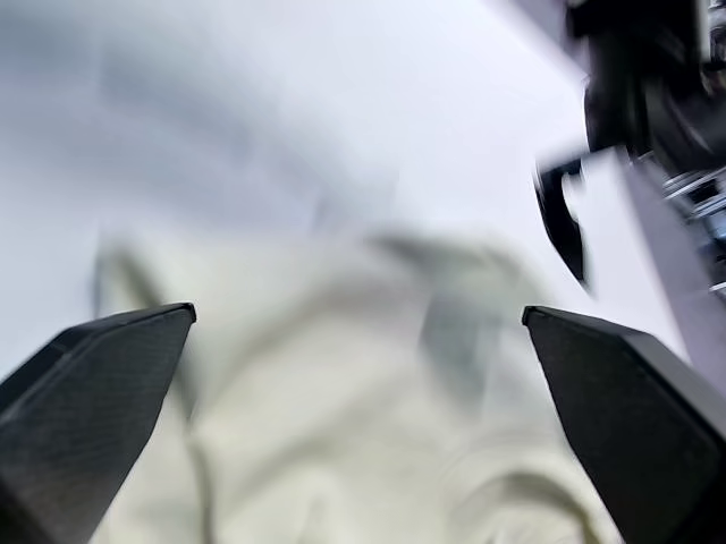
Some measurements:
(1) Next: depth of the spot at x=461, y=462 minus depth of the spot at x=123, y=357. A rough figure will do.
Solution: ~0.11 meters.
(2) What's the camera's distance to the spot at x=432, y=358? A rough figure will do.
Solution: ~0.20 meters.
(3) Pick the nearer of the spot at x=129, y=396 and the spot at x=447, y=342.
Solution: The spot at x=129, y=396.
(4) Could you work out the distance between the spot at x=461, y=462 and the spot at x=432, y=358? A rough figure will do.
Solution: ~0.06 meters.
(5) Could you tell me how far apart the spot at x=129, y=396 and the spot at x=123, y=357 really are? A rough figure will do.
Solution: ~0.01 meters.
(6) How far away does the spot at x=627, y=439 sit from the point where this was shot? A rough figure will do.
Solution: ~0.06 meters.
(7) How far away from the viewer does the spot at x=143, y=363 sit? A rough figure will do.
Solution: ~0.08 meters.
